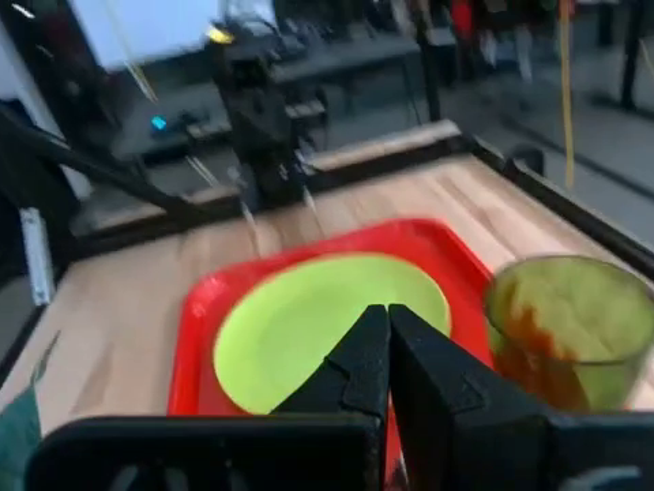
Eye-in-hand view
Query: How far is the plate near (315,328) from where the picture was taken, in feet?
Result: 1.6 feet
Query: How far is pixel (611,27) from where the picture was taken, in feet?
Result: 11.6 feet
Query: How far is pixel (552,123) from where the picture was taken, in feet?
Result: 10.2 feet
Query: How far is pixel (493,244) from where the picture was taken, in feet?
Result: 1.8 feet
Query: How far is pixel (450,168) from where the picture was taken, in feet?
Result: 2.6 feet
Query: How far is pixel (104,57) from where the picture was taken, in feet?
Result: 9.5 feet
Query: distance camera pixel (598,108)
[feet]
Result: 10.6 feet
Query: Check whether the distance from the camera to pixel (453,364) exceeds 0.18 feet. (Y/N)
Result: Y
